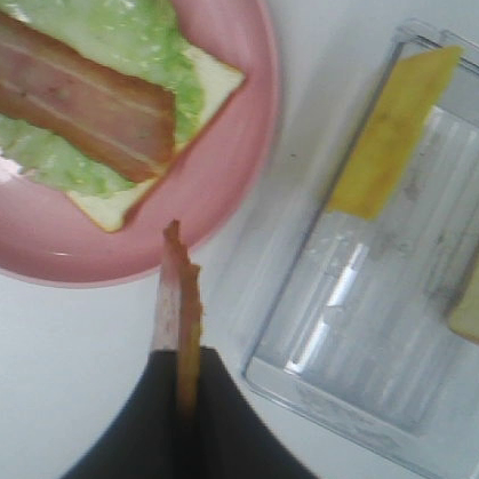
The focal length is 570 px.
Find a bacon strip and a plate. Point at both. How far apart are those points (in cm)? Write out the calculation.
Bacon strip: at (117, 116), depth ≈ 28.2 cm
Plate: at (7, 221), depth ≈ 30.4 cm
Difference across the image ≈ 7.9 cm
Depth difference = 30.4 - 28.2 = 2.2 cm
Straight-line distance = √(difference across the image² + depth difference²) = √(7.9² + 2.2²) = 8.2 cm
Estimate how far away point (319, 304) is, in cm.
32.4
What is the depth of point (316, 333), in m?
0.325
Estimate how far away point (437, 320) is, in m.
0.327
